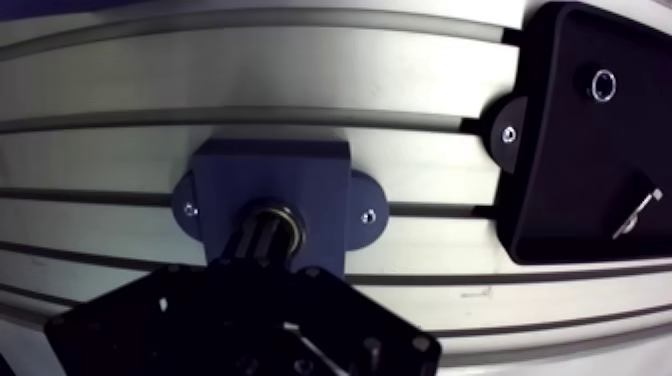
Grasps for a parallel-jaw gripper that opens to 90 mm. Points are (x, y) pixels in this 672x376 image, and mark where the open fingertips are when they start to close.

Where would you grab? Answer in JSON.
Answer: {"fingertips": [[580, 116], [598, 45]]}

